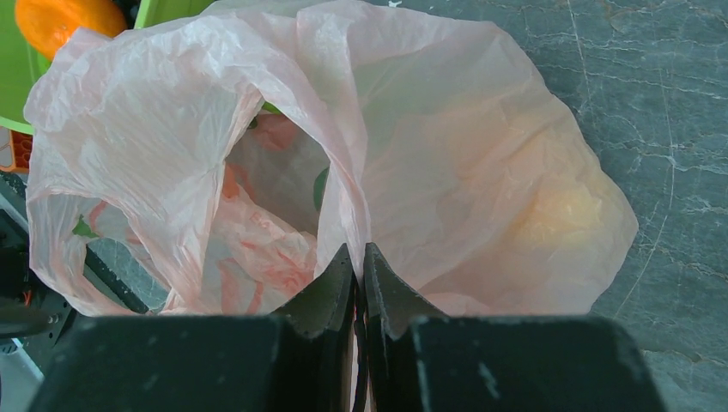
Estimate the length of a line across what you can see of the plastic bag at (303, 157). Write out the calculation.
Physical size ≈ 31.1 cm
Edges: (32, 158), (595, 157)
Apparent size = √((595 - 32)² + (158 - 157)²) = 563 px
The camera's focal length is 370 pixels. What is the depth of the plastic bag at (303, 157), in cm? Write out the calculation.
Depth = focal length × physical size / apparent size = 370 × 31.1 / 563 = 20.4 cm
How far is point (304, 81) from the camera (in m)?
0.134
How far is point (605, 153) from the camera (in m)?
0.230
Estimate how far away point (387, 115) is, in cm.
20.2
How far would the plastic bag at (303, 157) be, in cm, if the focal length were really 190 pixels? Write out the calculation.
Depth = focal length × physical size / apparent size = 190 × 31.1 / 563 = 10.5 cm
